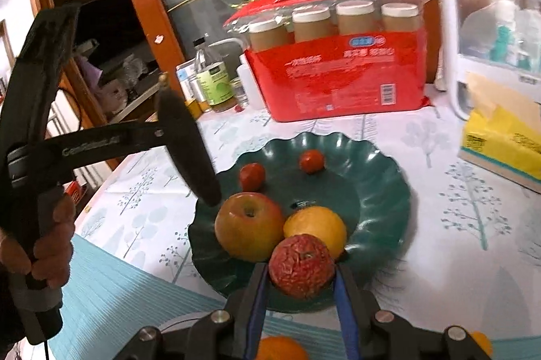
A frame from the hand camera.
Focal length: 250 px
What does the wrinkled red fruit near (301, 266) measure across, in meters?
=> 0.030 m
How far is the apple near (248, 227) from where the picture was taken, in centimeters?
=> 20.1 cm
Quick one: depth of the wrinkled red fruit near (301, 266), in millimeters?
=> 103 mm
